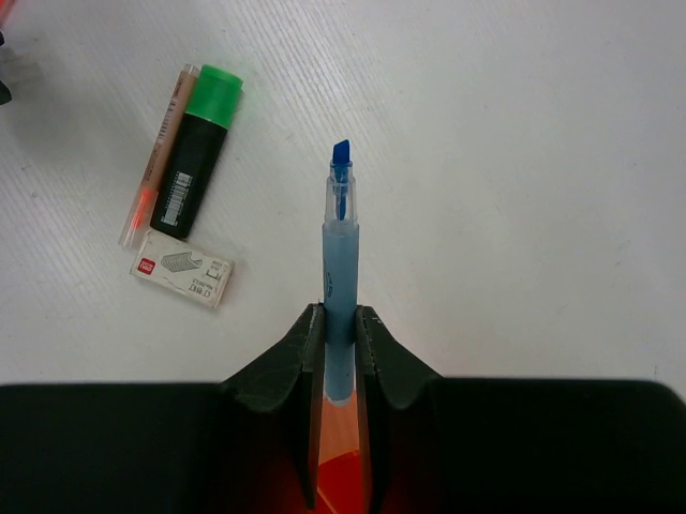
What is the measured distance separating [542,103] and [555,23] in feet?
0.184

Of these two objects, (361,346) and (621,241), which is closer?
(361,346)

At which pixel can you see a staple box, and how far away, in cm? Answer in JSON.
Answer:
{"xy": [182, 275], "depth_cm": 25.4}

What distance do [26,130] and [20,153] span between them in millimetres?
15

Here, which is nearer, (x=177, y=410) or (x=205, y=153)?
(x=177, y=410)

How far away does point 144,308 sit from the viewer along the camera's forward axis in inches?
10.50

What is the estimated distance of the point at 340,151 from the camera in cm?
10.9

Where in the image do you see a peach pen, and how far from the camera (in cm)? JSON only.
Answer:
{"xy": [155, 161], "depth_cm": 25.4}

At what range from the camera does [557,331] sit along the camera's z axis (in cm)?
30.1

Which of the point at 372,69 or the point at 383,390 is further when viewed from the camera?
the point at 372,69

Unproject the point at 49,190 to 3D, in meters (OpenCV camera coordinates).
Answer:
(-0.178, -0.040, 0.257)

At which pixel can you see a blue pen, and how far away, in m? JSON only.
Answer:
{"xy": [341, 252], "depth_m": 0.122}

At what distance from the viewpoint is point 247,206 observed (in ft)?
0.890

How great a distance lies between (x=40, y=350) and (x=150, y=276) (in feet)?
0.289

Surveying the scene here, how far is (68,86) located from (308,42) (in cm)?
15.0

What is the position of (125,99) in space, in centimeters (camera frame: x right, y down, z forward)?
(-13.2, -9.7, 25.9)

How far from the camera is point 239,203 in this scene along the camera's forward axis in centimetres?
27.1

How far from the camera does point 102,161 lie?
0.259 m

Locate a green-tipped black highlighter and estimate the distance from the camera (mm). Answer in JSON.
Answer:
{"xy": [196, 161], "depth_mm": 253}

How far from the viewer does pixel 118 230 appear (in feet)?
0.861

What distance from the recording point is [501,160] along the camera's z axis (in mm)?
290
